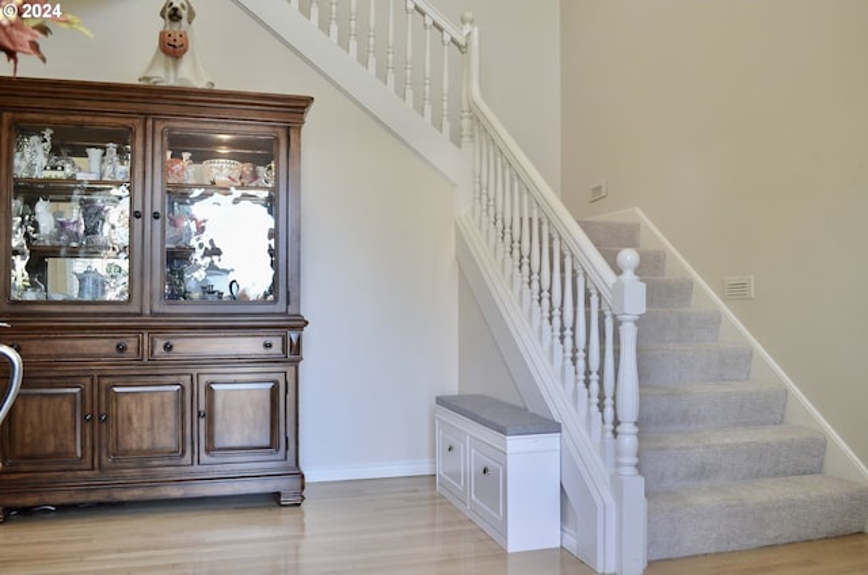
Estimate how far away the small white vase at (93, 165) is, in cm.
321.9
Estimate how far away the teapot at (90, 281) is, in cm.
317.6
